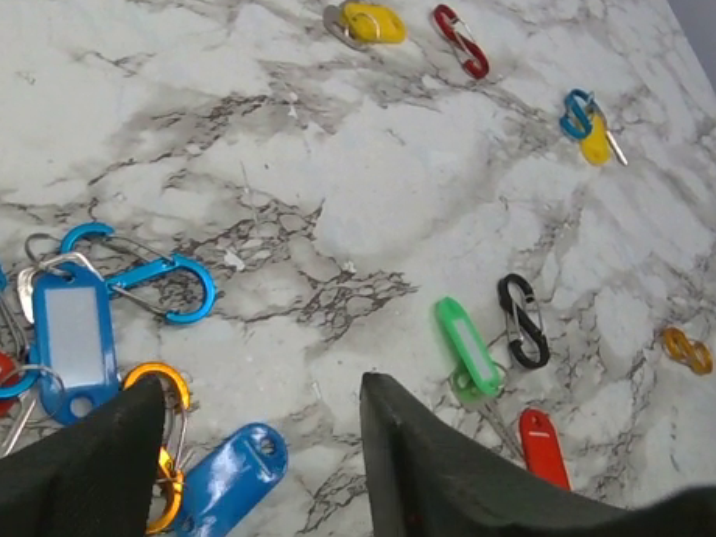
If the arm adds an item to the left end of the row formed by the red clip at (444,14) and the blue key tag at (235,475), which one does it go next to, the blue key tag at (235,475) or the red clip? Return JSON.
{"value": "the blue key tag"}
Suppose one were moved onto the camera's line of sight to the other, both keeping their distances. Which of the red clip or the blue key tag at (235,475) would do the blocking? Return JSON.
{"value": "the blue key tag"}
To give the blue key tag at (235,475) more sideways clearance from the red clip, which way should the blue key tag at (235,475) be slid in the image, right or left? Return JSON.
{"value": "left"}
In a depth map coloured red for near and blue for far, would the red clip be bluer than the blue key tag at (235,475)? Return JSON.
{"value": "yes"}
